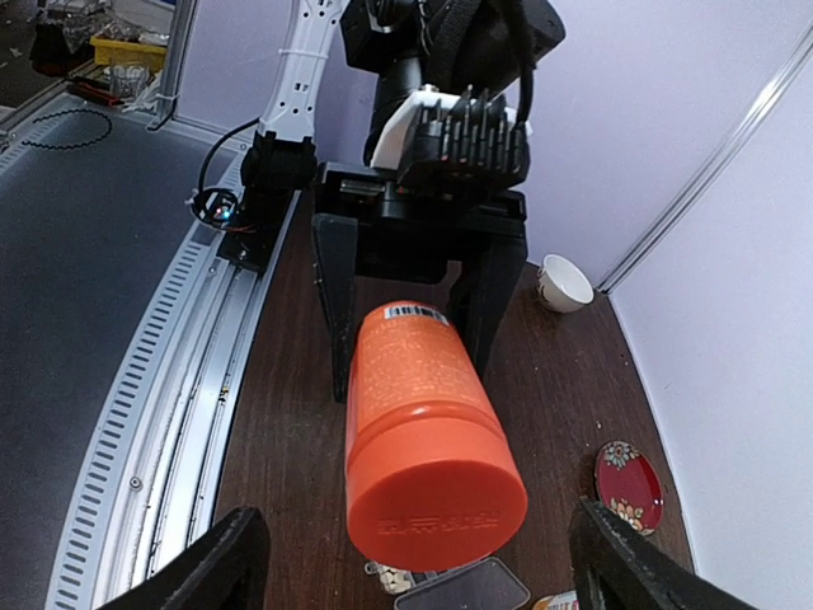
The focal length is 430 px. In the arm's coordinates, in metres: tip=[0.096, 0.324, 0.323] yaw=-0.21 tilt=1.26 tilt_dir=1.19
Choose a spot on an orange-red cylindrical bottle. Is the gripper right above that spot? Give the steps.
Orange-red cylindrical bottle: at (436, 489)
Spot straight below the gripper: (387, 549)
Error right in the image ≈ 0.005 m
Error up in the image ≈ 0.011 m
Image right, in the arm's axes = (cos(yaw), sin(yaw)) = (cos(-0.21), sin(-0.21)) = (0.978, -0.208)
Image up, in the arm's axes = (-sin(yaw), cos(yaw)) = (0.208, 0.978)
Move = error right · image right + error up · image up = 0.005 · (0.978, -0.208) + 0.011 · (0.208, 0.978) = (0.007, 0.010) m
New position = tip + move = (0.096, 0.324) + (0.007, 0.010) = (0.103, 0.334) m
Length of the move = √(0.007² + 0.010²) = 0.012 m
Lined up (within 0.02 m)? 0.012 < 0.02, so yes
